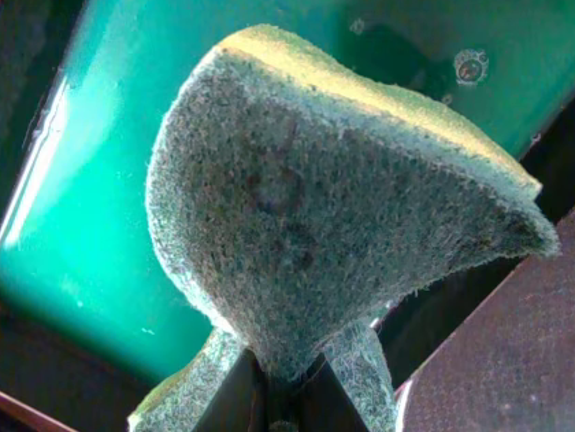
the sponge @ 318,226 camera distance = 7.7 centimetres.
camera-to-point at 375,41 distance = 16.6 centimetres.
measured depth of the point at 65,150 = 19.6 centimetres.
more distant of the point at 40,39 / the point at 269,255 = The point at 40,39.
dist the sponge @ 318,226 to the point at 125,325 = 18.5 centimetres.
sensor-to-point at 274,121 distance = 7.2 centimetres.
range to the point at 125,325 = 22.9 centimetres.
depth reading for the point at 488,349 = 20.9 centimetres.
